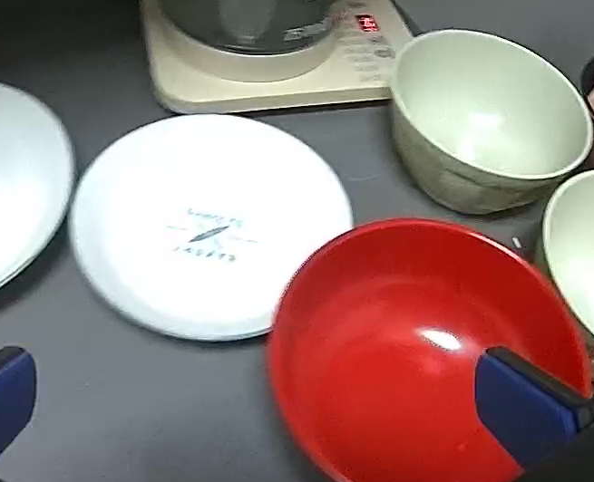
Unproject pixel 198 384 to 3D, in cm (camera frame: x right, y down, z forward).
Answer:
(-5.6, 8.3, 38.3)

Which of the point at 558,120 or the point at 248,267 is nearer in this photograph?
the point at 248,267

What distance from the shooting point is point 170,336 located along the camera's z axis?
1.303 feet

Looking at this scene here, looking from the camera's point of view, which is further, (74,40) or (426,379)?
(74,40)

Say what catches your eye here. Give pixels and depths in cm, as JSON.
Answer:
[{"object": "dark grey table", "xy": [102, 39], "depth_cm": 54.5}]

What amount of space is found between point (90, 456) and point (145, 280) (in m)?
0.11

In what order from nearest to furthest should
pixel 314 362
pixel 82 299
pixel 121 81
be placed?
pixel 314 362 → pixel 82 299 → pixel 121 81

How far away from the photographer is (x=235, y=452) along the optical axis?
362 millimetres

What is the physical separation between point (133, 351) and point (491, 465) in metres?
0.21

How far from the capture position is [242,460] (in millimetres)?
360

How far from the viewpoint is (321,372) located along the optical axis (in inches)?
14.46

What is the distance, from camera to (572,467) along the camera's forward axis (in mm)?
78

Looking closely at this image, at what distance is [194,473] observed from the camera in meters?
0.35

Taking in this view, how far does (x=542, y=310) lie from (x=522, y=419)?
0.25 meters

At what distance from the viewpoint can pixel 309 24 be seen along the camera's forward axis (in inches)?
18.33

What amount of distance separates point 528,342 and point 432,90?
0.22 meters

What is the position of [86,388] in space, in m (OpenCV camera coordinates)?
(-0.119, 0.086, 0.370)

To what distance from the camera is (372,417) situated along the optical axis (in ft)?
1.21
